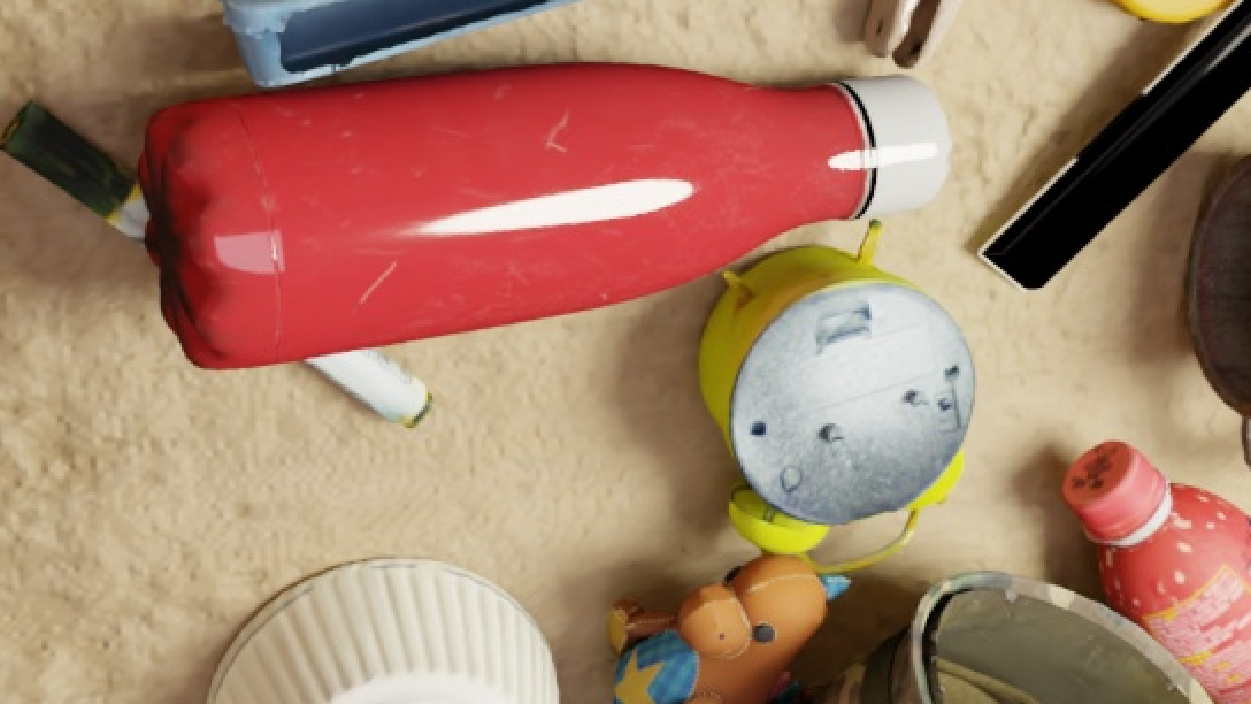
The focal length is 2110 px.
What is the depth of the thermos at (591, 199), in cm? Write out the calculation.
Edge pixels: (144, 245), (950, 132)
Real size across the view ≈ 23.6 cm
Size in pixels = sqrt((950 - 144)^2 + (245 - 132)^2) = 814 px
Depth = focal length * real size / size in pixels = 2110 * 23.6 / 814 = 61.2 cm
